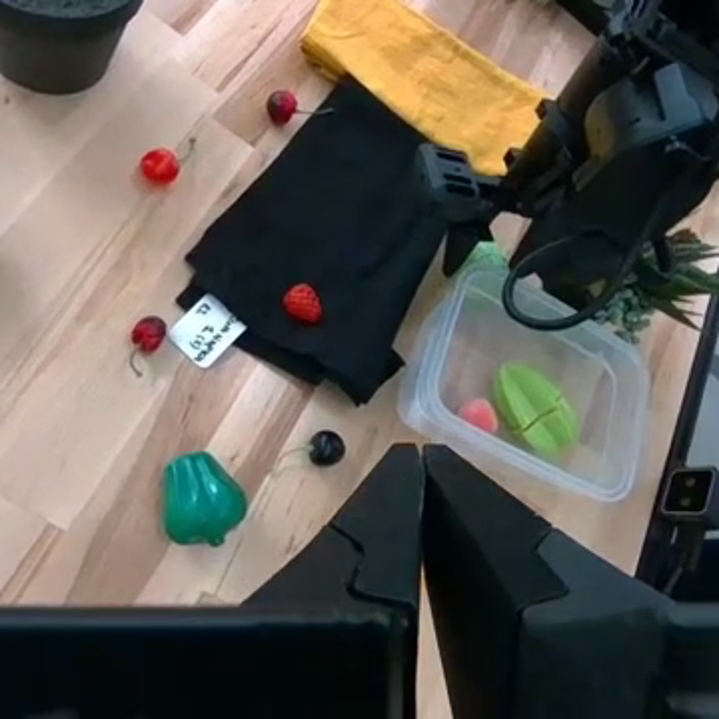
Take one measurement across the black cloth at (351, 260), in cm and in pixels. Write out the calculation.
Physical size ≈ 14.9 cm
Edges: (253, 181), (409, 307)
Size in pixels = √((409 - 253)² + (307 - 181)²) = 201 px
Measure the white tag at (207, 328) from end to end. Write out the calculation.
Physical size ≈ 4.1 cm
Edges: (185, 352), (227, 309)
Size in pixels = √((227 - 185)² + (352 - 309)²) = 60 px
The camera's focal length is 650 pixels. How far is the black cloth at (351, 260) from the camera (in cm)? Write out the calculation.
Distance from the camera = focal length · physical size / size in pixels = 650 · 14.9 / 201 = 48.2 cm
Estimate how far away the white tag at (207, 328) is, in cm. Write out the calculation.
Distance from the camera = focal length · physical size / size in pixels = 650 · 4.1 / 60 = 44.4 cm
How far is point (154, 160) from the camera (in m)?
0.439
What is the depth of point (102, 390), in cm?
40.6
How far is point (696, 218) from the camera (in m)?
0.699
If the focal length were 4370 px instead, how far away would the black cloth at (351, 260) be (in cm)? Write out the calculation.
Distance from the camera = focal length · physical size / size in pixels = 4370 · 14.9 / 201 = 323.9 cm
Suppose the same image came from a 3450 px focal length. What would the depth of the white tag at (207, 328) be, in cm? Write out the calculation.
Distance from the camera = focal length · physical size / size in pixels = 3450 · 4.1 / 60 = 235.7 cm
